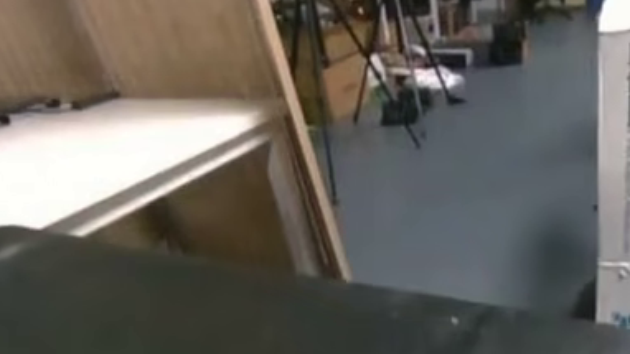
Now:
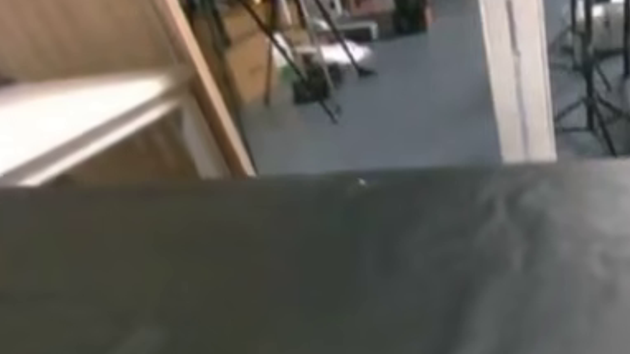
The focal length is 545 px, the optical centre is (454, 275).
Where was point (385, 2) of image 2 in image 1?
[483, 31]
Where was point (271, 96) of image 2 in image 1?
[360, 114]
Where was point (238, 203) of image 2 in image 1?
[304, 324]
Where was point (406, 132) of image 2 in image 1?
[489, 169]
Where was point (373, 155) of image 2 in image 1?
[453, 189]
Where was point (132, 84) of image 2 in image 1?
[227, 117]
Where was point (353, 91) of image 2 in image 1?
[441, 118]
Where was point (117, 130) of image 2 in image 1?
[202, 167]
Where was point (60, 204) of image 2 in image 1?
[117, 278]
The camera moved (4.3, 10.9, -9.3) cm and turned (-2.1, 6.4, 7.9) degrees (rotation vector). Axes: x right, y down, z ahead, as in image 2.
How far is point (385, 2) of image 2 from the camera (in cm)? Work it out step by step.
Match in image 1: (483, 31)
Lens distortion: small
Corrected for the turn = (483, 31) rotated by (2.1, -6.4, -7.9) degrees = (386, 8)
Shift in y = 8 − 2 = 6 px, too small to triangulate
Estimated depth ≈ 530.3 cm
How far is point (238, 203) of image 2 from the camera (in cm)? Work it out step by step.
Match in image 1: (304, 324)
Lens distortion: small
Corrected for the turn = (304, 324) rotated by (2.1, -6.4, -7.9) degrees = (244, 331)
Shift in y = 331 − 203 = 128 px
Pixels from centre = 331 − 275 = 56 px
Depth = (focal length × move down − pixels from centre × move ahead) ÷ shift = (545 × 10.9 − 56 × (-9.3)) ÷ 128 = (5940.5 − (-520.8)) ÷ 128 = 6461.3 ÷ 128 = 50.5 cm
